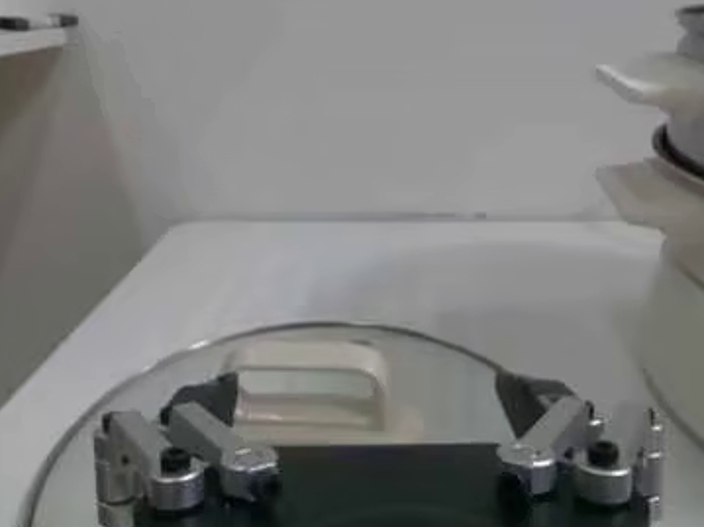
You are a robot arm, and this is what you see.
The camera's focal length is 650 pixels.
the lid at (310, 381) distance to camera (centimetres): 34.5
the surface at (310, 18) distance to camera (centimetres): 61.5
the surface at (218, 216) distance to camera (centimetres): 70.8
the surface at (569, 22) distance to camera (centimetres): 59.4
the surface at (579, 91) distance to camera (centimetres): 61.8
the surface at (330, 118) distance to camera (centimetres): 65.3
